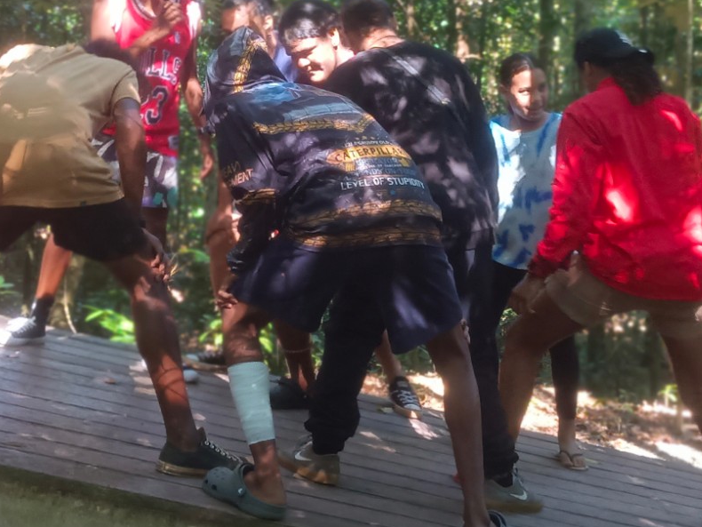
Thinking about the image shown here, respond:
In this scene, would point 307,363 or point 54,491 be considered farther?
point 307,363

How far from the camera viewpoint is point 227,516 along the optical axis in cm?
330

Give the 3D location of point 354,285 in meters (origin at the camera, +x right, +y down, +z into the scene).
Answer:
(0.01, 0.07, 3.48)

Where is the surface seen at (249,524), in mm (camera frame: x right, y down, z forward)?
(-315, 803, 3309)

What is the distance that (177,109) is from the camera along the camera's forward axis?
4869mm

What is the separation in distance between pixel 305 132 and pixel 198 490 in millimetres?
1203

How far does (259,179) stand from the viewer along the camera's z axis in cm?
329

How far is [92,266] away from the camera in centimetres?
1058

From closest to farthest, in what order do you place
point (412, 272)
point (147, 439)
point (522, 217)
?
point (412, 272) < point (147, 439) < point (522, 217)

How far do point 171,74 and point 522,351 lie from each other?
1998 mm

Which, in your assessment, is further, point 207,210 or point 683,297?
point 207,210

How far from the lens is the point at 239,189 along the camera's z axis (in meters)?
3.29

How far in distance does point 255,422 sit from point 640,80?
5.84 feet

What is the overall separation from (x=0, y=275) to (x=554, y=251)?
24.9 ft

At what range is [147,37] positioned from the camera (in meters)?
4.50

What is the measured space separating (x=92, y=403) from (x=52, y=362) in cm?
74

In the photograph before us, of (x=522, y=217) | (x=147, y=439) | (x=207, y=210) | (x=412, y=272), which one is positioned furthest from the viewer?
(x=207, y=210)

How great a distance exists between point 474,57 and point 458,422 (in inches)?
300

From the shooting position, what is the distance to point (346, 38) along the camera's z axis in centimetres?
408

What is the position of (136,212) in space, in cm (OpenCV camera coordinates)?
(-73, -17, 362)

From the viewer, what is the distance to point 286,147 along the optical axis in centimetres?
328

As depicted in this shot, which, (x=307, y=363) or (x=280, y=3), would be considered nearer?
(x=307, y=363)

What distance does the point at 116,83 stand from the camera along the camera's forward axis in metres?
3.58
